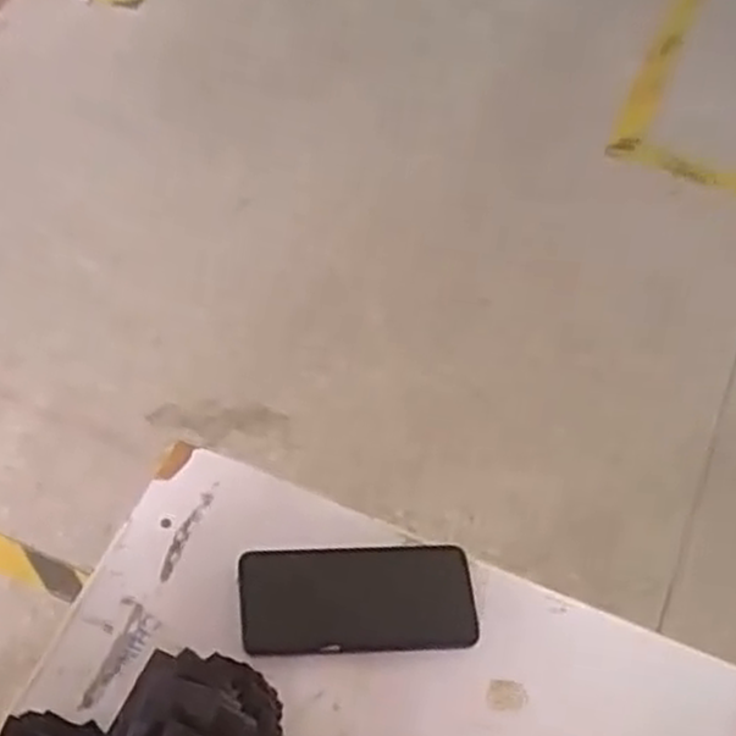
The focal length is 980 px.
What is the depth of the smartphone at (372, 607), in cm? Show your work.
Edge pixels: (238, 606), (474, 595)
True span parallel to the image plane: about 16.8 cm
Apparent span = sqrt((474 - 238)^2 + (606 - 595)^2) = 236 px
Depth = focal length * true span / apparent span = 980 * 16.8 / 236 = 69.8 cm
